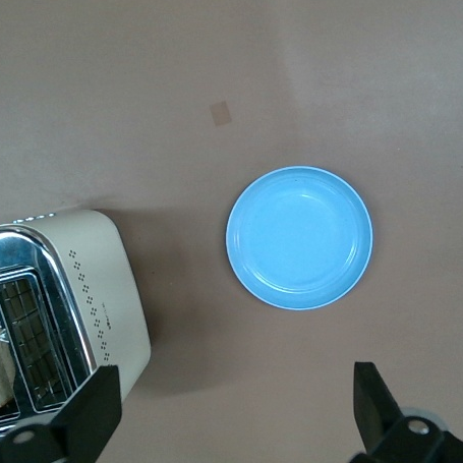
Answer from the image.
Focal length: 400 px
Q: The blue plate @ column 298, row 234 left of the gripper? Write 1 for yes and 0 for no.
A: 0
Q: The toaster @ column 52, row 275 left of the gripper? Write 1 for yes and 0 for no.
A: 1
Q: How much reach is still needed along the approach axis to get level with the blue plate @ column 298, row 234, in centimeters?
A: 38.6
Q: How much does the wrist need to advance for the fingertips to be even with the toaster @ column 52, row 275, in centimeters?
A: 21.7
